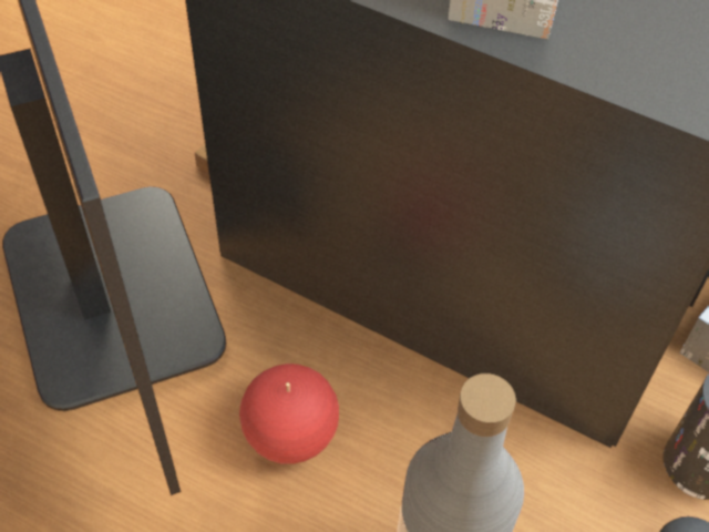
* **lens-to-monitor at column 145, row 251 distance:** 96.6 cm
* **estimated depth of the spot at pixel column 156, row 254:** 96.4 cm
* **distance from camera to the bottle at column 466, row 468:** 58.7 cm
* **the bottle at column 466, row 468 to the monitor at column 145, row 251 dist:** 48.1 cm
* **the spot at pixel column 29, row 348 z-depth:** 89.9 cm
* **camera range to the spot at pixel column 554, row 278:** 74.0 cm
